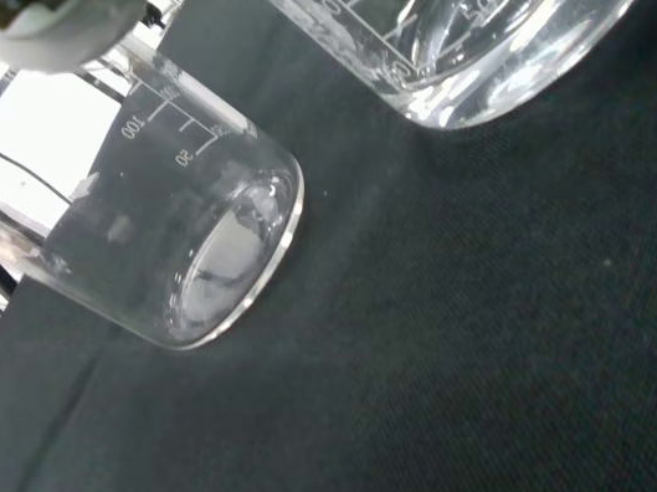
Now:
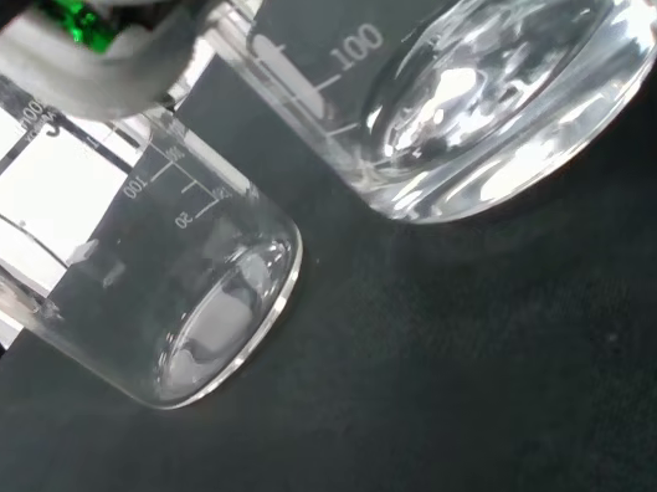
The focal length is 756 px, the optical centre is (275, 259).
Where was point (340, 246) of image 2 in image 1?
[343, 178]
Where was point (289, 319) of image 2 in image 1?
[297, 255]
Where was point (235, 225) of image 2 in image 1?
[235, 162]
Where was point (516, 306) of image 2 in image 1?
[522, 237]
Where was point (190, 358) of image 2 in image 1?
[201, 297]
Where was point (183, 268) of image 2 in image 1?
[185, 208]
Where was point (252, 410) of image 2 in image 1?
[262, 347]
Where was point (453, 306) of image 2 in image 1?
[459, 238]
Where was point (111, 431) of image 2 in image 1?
[125, 369]
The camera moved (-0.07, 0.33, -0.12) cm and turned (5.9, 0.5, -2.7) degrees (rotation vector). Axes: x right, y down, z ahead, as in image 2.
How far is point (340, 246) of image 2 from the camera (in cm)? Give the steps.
Match in image 1: (343, 178)
Lens distortion: small
With the camera's turn undone = (343, 178) rotated by (-5.9, -0.5, 2.7) degrees = (338, 259)
Parallax in y = 259 − 246 = 13 px
Pixels from centre = 259 − 259 = 0 px
Depth = (focal length × move down − pixels from centre × move ahead) ÷ parallax = (756 × 0.33 − 0 × (-0.12)) ÷ 13 = (249.48 − 0) ÷ 13 = 249.48 ÷ 13 = 19.2 cm
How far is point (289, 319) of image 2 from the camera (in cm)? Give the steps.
Match in image 1: (297, 255)
Lens distortion: small
With the camera's turn undone = (297, 255) rotated by (-5.9, -0.5, 2.7) degrees = (289, 334)
Parallax in y = 334 − 319 = 15 px
Pixels from centre = 334 − 259 = 75 px
Depth = (focal length × move down − pixels from centre × move ahead) ÷ parallax = (756 × 0.33 − 75 × (-0.12)) ÷ 15 = (249.48 − (-9)) ÷ 15 = 258.48 ÷ 15 = 17.2 cm
